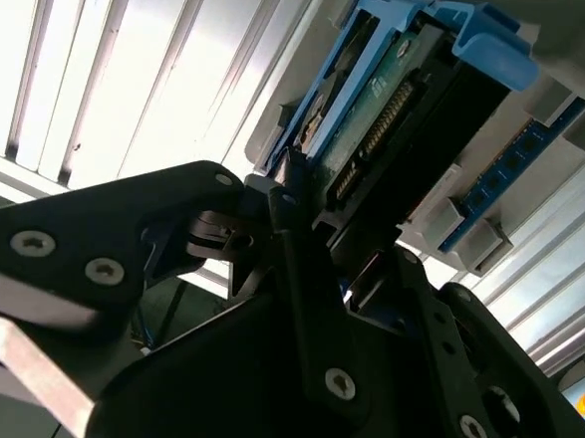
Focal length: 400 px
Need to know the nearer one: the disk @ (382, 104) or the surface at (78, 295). the surface at (78, 295)
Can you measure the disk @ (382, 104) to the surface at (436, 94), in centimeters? about 1.8 centimeters
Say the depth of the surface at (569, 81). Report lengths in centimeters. about 11.8 centimeters
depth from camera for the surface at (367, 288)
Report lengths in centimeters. about 12.3 centimeters
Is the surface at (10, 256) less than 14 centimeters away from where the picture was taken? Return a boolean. true
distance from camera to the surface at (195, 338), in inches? about 2.7 inches
